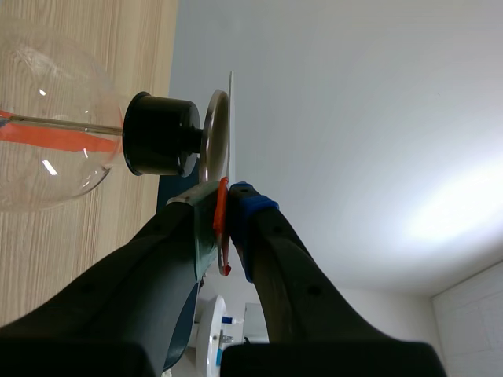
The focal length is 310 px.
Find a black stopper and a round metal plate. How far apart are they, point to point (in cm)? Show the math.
Black stopper: pixel (161, 133), depth ≈ 13.2 cm
Round metal plate: pixel (208, 152), depth ≈ 13.7 cm
Gap across the image ≈ 2.1 cm
Depth gap = 13.7 − 13.2 = 0.5 cm
Total distance = √(gap across the image² + depth gap²) = √(2.1² + 0.5²) = 2.2 cm
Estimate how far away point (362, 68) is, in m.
1.029
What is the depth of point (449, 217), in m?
1.707
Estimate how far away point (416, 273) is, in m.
2.372
